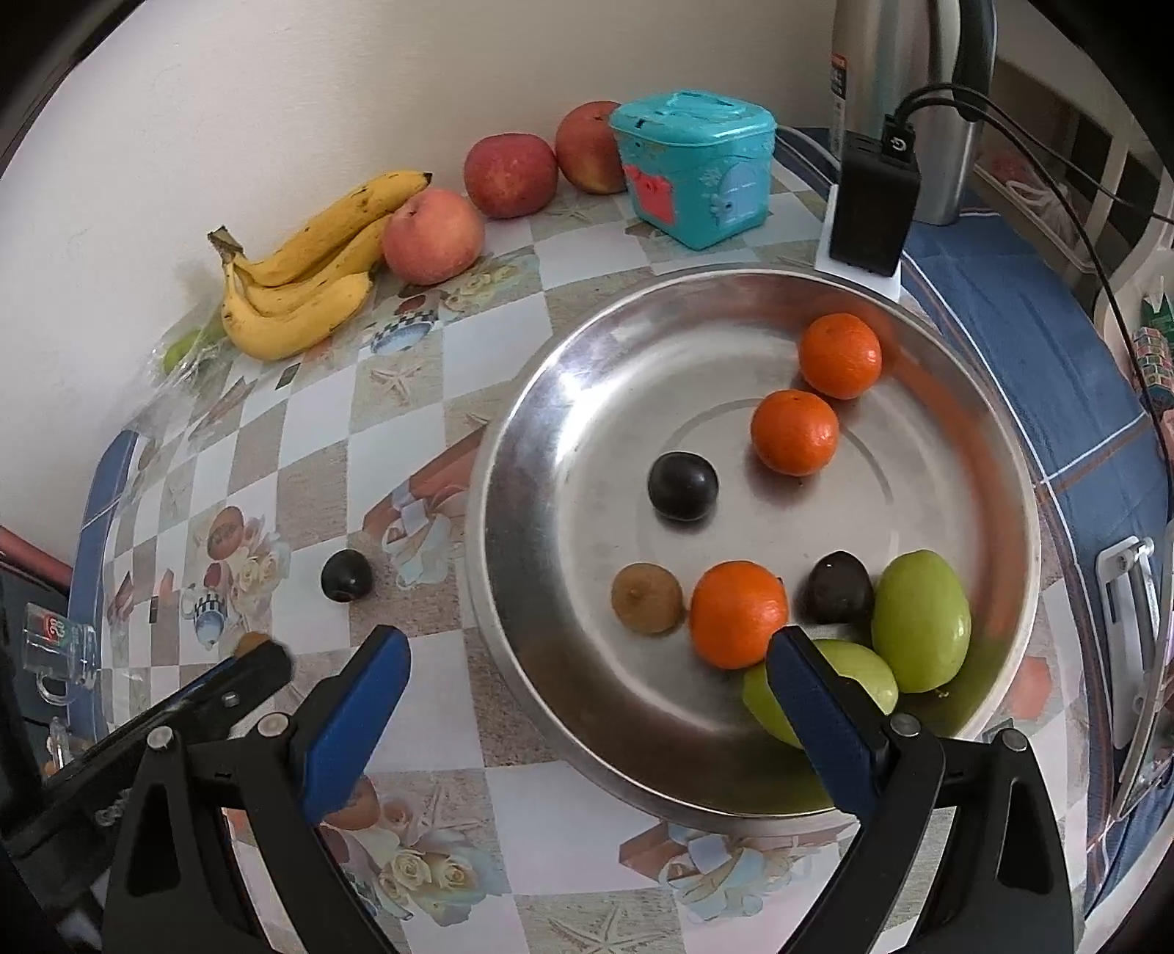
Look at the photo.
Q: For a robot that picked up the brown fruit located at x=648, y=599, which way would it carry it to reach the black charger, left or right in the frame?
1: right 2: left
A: 1
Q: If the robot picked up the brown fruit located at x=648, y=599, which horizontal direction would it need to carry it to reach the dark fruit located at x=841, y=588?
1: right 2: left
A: 1
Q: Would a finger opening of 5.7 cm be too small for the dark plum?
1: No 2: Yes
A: 1
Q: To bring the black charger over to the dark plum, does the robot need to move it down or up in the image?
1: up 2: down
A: 2
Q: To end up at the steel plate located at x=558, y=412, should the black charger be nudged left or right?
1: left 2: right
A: 1
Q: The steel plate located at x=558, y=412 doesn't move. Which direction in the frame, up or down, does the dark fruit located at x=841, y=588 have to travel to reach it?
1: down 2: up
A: 2
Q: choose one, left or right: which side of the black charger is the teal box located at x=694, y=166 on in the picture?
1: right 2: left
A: 2
